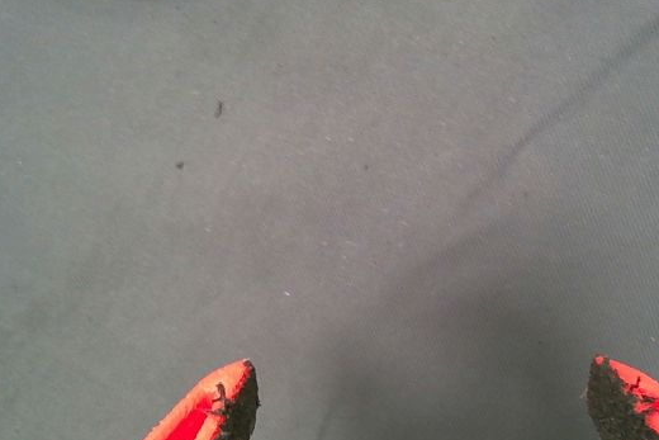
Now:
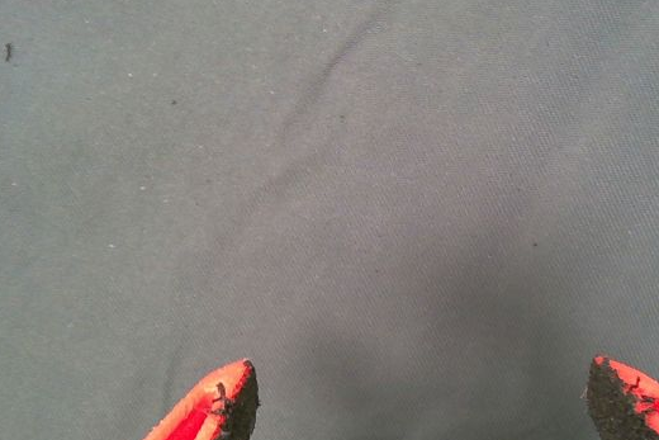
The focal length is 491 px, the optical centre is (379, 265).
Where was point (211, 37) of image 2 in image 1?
[409, 110]
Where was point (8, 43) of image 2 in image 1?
[220, 102]
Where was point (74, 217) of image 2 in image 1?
[257, 265]
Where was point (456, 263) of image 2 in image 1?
[620, 342]
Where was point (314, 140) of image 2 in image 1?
[496, 214]
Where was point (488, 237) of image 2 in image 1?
[654, 321]
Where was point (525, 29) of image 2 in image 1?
out of view
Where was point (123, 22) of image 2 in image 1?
[328, 89]
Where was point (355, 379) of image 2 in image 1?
out of view
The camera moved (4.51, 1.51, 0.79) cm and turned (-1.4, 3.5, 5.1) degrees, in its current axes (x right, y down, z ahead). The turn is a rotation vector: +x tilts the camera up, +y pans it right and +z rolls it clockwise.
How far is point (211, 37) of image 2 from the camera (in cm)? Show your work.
Same point in image 1: (409, 110)
Lens distortion: small
Without the rotation = (409, 110) rotated by (1.4, -3.5, -5.1) degrees = (365, 96)
Disparity in x = 365 - 211 = 154 px
Pixels from centre = 365 - 379 = -14 px
Depth = (focal length * move right - pixels from centre * move ahead) / disparity = (491 * 4.51 - (-14) * 0.79) / 154 = (2214.41 - (-11.06)) / 154 = 2225.47 / 154 = 14.5 cm
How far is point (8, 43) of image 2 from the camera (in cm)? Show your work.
Same point in image 1: (220, 102)
Lens distortion: too large to triangulate
Estimated depth: about 14.4 cm
